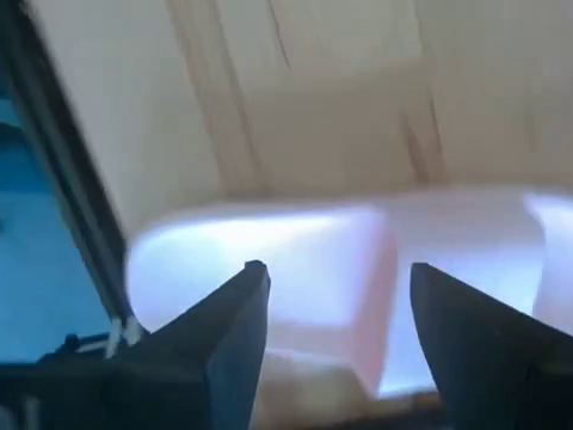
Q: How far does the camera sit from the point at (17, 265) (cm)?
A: About 106.1 cm
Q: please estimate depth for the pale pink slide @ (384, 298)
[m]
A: About 0.176 m
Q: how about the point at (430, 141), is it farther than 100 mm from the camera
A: Yes
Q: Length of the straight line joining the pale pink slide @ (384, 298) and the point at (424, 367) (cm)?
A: About 3.6 cm
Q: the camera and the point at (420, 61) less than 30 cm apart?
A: Yes
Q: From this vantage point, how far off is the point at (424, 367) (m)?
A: About 0.172 m
